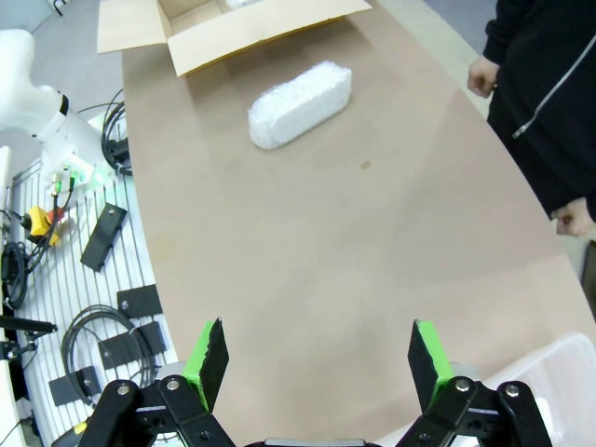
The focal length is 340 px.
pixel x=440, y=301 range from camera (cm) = 41.7
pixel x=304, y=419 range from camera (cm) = 38.7
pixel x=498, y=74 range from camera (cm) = 55.6
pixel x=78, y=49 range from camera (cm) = 209.6
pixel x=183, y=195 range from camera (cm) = 51.0
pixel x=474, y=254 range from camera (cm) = 43.2
